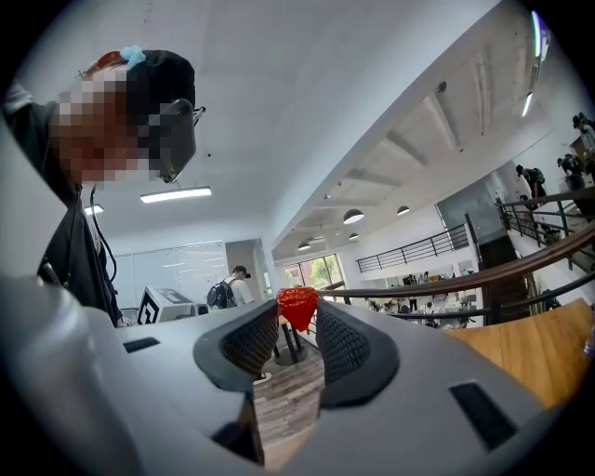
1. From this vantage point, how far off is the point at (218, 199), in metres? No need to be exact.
Approx. 2.74 m.
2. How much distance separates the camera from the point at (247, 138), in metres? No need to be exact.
Approx. 1.95 m.
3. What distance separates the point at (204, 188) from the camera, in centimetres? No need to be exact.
Approx. 165 cm.
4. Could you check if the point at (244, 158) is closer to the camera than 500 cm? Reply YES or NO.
YES.
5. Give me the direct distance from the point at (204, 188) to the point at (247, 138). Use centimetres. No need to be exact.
Approx. 107 cm.
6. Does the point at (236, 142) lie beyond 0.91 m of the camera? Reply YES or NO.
YES.
